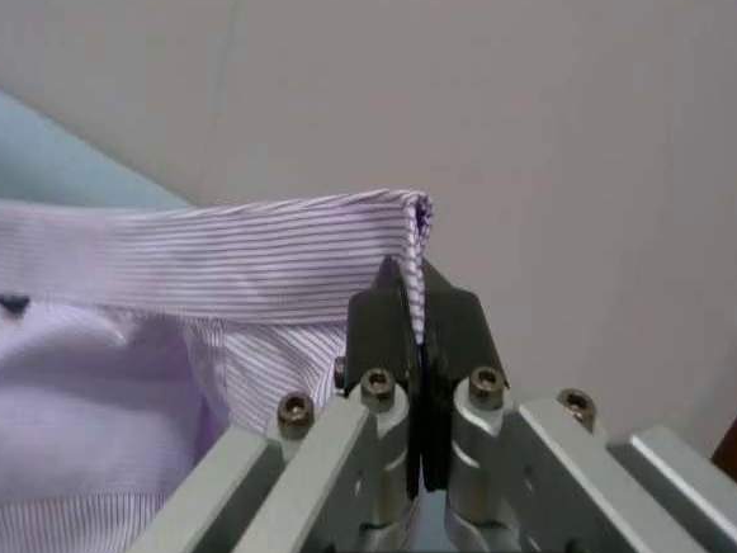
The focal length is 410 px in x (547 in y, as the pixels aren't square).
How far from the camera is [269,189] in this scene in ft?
1.997

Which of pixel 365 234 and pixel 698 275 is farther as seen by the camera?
pixel 698 275

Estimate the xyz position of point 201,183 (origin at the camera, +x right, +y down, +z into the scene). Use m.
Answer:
(-0.257, -0.107, 0.631)

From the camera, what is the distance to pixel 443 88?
53.8 cm

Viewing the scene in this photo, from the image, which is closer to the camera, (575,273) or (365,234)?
(365,234)

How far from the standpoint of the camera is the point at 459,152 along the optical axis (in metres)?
0.547

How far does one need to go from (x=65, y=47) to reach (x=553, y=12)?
2.336ft

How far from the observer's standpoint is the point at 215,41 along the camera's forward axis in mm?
590

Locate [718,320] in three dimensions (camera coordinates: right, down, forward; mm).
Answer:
(440, 41, 514)

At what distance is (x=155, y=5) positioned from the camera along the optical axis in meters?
0.599

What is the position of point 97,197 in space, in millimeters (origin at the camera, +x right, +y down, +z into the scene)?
(-368, -80, 553)

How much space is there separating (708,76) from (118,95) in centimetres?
79.6

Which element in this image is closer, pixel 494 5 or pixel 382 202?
pixel 382 202

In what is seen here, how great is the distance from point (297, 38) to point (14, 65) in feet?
1.603

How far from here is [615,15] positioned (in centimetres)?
48.4

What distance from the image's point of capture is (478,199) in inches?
21.71

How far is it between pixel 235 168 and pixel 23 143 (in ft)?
0.942

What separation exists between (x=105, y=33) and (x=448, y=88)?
518 mm

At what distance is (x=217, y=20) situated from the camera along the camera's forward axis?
0.585m

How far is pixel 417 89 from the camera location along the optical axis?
54.5cm

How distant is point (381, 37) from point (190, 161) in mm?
318
